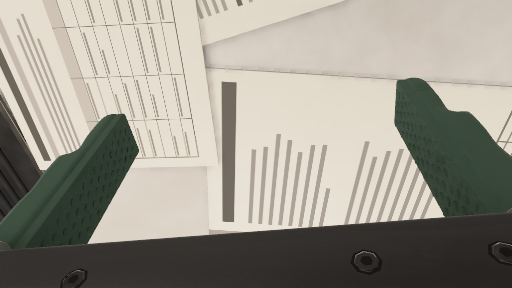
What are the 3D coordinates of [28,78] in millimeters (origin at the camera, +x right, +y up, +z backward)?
(-384, 110, -611)

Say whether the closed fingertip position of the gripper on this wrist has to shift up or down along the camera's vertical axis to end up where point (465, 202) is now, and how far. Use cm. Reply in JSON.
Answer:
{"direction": "down", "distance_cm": 2.5}

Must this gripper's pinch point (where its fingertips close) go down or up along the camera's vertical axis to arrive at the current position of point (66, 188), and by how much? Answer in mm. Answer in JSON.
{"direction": "down", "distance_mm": 25}

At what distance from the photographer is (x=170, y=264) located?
0.209 ft

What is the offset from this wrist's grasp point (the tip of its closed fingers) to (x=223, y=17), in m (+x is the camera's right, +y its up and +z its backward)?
(-0.050, 0.180, -0.394)

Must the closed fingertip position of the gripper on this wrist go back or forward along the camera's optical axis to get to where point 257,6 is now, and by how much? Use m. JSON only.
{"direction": "forward", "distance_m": 0.383}

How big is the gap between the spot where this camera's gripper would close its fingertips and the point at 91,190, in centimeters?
6.9

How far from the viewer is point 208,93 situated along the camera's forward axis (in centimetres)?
61.3

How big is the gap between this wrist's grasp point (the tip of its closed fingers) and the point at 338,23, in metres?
0.45

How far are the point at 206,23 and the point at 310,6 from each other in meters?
0.16

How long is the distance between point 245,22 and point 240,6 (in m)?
0.02

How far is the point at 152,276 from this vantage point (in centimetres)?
6.2

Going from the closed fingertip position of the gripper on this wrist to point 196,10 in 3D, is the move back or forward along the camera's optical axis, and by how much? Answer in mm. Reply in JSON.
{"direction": "forward", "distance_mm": 387}

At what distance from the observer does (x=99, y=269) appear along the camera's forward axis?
0.07 m

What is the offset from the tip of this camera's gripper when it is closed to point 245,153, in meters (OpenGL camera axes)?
(-0.021, -0.029, -0.532)

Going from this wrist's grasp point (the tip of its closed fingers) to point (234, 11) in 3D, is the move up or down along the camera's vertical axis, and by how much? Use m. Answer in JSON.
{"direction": "up", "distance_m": 0.187}

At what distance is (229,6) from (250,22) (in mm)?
39

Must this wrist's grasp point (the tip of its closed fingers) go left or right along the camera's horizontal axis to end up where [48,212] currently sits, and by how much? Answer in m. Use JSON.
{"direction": "left", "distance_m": 0.060}

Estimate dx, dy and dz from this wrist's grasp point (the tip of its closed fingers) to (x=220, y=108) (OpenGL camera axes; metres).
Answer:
(-0.063, 0.051, -0.482)

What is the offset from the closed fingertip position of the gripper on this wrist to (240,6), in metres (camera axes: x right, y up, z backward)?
(-0.024, 0.193, -0.384)
